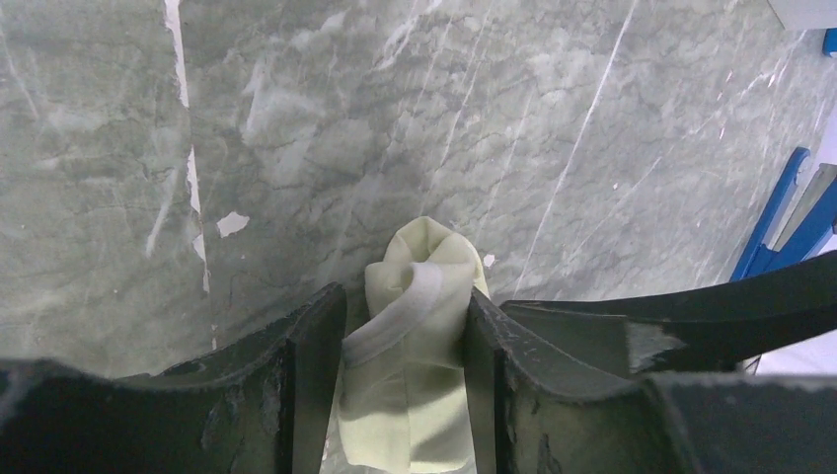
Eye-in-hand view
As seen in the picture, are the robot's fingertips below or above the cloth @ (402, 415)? above
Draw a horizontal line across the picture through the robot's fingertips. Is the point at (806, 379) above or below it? below
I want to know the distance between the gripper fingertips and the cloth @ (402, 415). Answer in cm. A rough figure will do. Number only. 4
